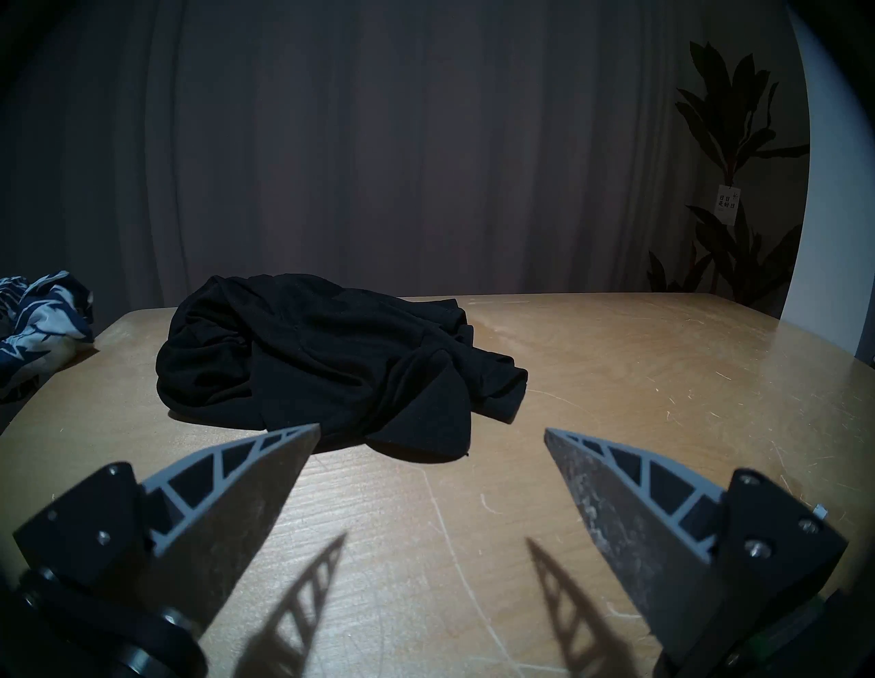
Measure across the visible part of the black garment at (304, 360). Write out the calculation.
Physical span ~ 27.7 cm
Endpoints: (167, 337), (523, 398)
Span in pixels = sqrt((523 - 167)**2 + (398 - 337)**2) = 361 px
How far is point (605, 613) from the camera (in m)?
0.117
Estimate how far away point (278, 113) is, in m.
0.789
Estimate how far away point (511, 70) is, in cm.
89.0
